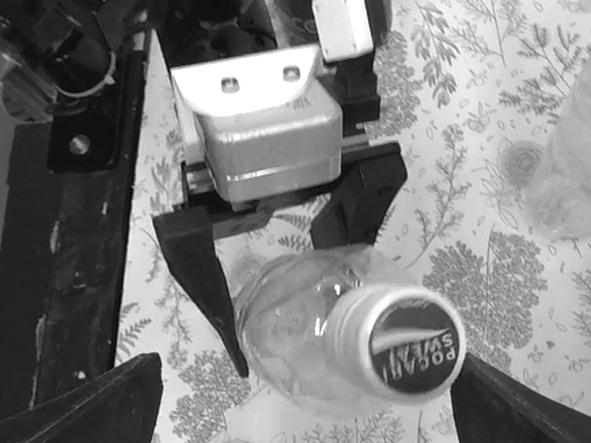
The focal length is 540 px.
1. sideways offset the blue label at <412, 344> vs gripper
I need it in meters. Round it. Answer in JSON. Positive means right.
{"right_m": 0.03}
